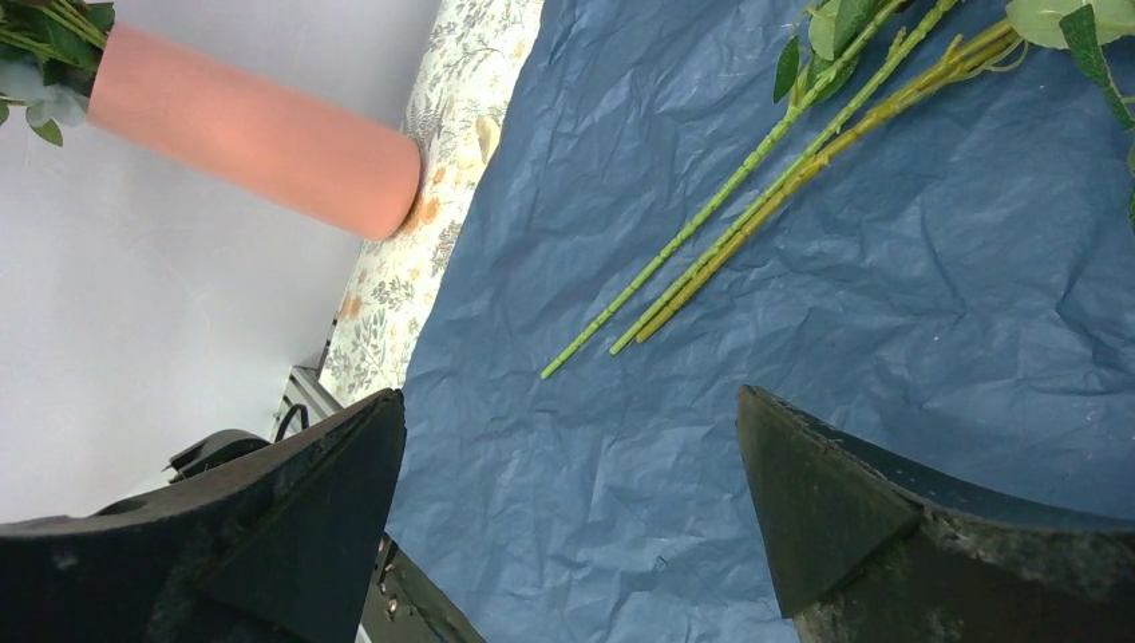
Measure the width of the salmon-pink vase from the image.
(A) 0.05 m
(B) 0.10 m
B
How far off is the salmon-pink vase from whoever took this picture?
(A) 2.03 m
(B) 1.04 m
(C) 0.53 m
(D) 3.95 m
C
